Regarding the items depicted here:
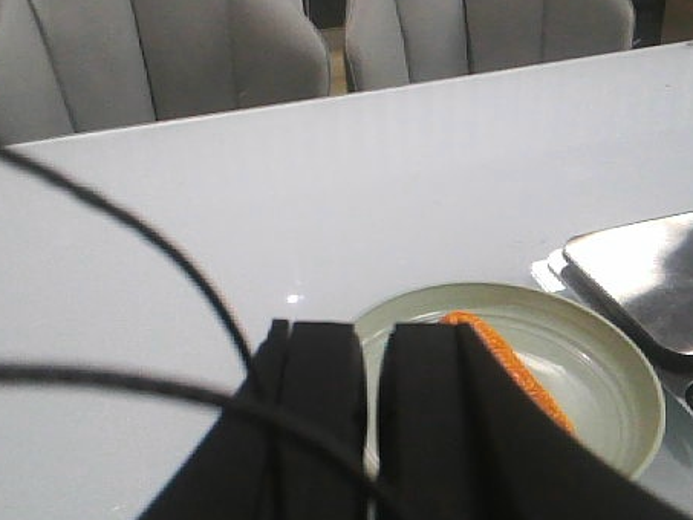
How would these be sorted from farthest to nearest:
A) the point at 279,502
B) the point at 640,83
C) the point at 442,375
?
the point at 640,83
the point at 442,375
the point at 279,502

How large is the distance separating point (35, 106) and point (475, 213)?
669 mm

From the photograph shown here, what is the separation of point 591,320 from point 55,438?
1.128ft

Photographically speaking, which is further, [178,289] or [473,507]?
[178,289]

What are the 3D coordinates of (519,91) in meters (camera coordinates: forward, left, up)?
(0.920, -0.217, 0.211)

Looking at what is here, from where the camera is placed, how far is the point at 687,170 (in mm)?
713

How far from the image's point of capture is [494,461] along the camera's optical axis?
0.08m

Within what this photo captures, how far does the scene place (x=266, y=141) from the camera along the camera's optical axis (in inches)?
33.05

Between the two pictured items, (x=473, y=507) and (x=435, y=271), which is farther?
(x=435, y=271)

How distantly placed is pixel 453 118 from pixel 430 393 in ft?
2.60

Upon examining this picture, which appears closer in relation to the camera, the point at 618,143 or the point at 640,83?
the point at 618,143

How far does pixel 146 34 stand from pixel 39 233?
525 mm

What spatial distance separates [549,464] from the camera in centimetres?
7.5

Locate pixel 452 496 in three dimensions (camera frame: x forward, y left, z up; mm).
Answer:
(81, -11, -25)

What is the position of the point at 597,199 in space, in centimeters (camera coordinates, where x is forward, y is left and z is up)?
(67.7, -22.9, 5.5)

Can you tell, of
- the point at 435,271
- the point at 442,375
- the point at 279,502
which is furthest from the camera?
the point at 435,271

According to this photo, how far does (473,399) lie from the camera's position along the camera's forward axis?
0.302 feet

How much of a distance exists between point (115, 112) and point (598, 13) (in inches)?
30.48

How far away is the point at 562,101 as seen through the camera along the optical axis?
878 millimetres

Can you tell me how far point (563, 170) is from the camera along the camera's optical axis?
731 mm

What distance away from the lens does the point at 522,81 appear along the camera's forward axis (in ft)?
3.10

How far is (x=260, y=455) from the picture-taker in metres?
0.08

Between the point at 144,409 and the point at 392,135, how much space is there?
44.7 centimetres
